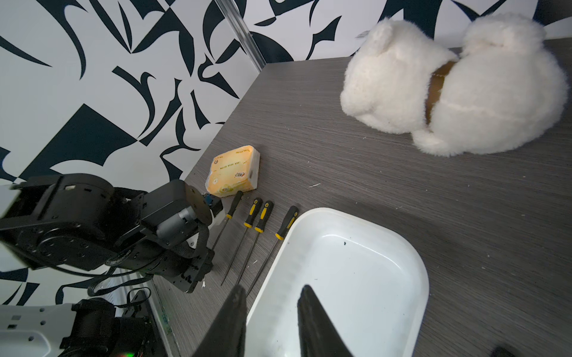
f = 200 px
Please tell me the depth of the storage box at (356, 278) as seen from the camera. Use cm. No need to be exact. Tell me briefly. -> The depth is 28cm.
Tell which is farther away: the surface at (469, 80) or the surface at (330, 149). Tell me briefly. -> The surface at (330, 149) is further.
Which object lies further away from the lens, the surface at (344, 278) or the surface at (117, 12)? Tell me briefly. -> the surface at (117, 12)
